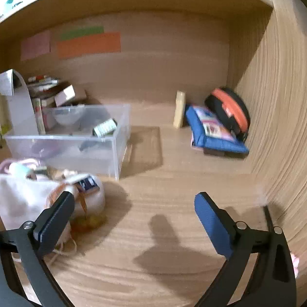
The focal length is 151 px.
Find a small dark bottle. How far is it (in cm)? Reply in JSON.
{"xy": [105, 127], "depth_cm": 29.2}
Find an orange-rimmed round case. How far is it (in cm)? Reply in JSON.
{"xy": [229, 112], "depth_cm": 25.6}
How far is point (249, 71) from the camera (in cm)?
22.4
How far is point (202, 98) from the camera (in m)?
0.394
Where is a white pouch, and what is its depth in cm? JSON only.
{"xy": [19, 197], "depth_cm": 11.9}
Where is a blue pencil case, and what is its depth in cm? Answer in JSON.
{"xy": [214, 134], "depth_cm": 26.4}
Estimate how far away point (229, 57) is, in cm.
30.3
